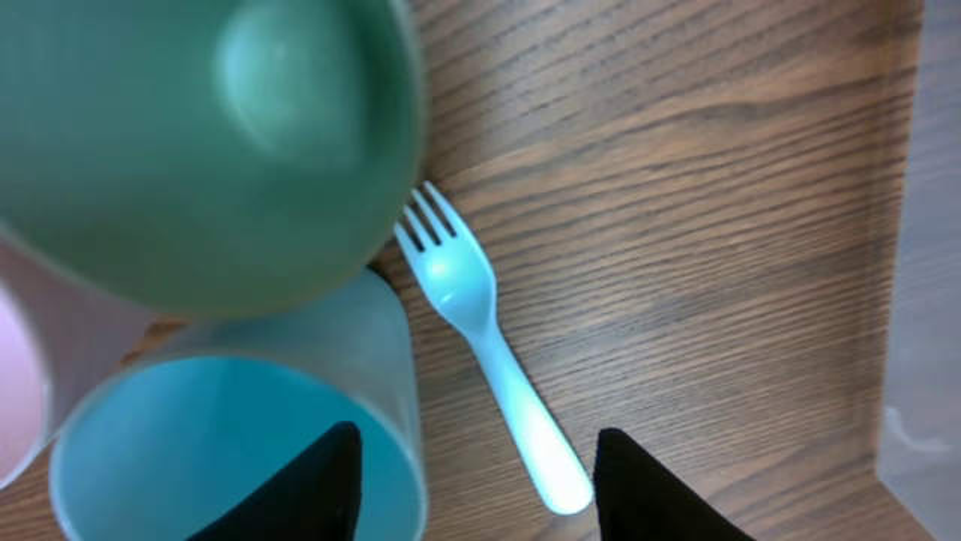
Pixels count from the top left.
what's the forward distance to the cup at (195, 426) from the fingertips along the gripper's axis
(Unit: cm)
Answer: approximately 3.2 centimeters
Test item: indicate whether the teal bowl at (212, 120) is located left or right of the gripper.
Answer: left
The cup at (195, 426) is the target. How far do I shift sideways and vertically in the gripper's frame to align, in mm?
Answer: left: 80 millimeters / down: 27 millimeters
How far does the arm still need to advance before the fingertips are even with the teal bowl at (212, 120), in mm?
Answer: approximately 74 millimeters
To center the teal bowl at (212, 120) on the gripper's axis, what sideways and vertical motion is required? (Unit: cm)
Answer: left: 7.7 centimeters / up: 5.0 centimeters
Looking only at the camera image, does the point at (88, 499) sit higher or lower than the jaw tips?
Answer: lower
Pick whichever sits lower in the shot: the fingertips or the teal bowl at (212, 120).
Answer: the fingertips
